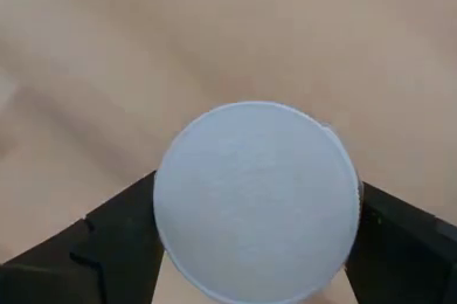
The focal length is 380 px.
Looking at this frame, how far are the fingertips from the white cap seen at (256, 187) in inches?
1.0 inches.
